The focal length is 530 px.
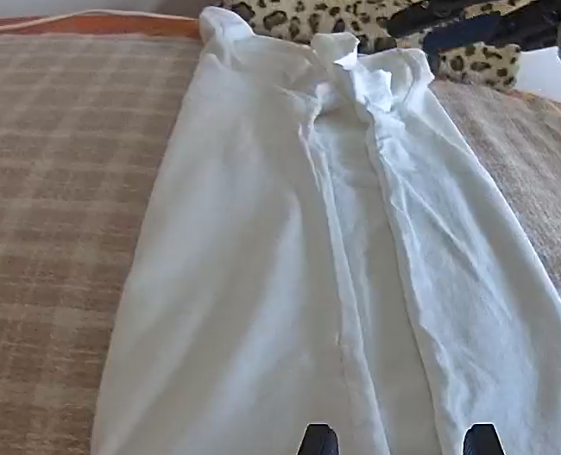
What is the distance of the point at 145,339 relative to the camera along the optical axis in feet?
0.611

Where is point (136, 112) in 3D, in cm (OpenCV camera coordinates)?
(-10.3, -8.2, 36.3)

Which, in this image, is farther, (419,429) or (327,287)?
(327,287)

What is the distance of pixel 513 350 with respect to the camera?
0.703ft

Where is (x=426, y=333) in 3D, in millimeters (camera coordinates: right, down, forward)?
(61, 44, 215)

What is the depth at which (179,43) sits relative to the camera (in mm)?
499

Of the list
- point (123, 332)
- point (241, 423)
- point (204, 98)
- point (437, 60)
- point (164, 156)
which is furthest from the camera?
point (437, 60)

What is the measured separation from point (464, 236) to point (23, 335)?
225 millimetres

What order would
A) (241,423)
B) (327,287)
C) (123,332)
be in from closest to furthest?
(241,423)
(123,332)
(327,287)

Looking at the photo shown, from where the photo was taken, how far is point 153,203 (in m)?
0.257

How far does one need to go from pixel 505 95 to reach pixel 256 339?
492 mm

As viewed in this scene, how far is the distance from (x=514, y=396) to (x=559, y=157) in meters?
0.336

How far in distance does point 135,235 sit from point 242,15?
1.254 feet

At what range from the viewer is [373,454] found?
0.159 metres

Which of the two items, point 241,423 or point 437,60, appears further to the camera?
point 437,60

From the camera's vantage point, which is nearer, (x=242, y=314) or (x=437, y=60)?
(x=242, y=314)

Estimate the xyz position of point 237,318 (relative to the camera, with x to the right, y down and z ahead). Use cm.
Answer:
(-1.7, 3.4, 20.3)

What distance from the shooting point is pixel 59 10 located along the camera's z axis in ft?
2.115

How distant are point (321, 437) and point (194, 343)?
0.092m

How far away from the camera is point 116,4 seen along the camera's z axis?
648mm

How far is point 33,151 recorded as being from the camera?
12.05 inches

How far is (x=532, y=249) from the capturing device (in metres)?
0.281
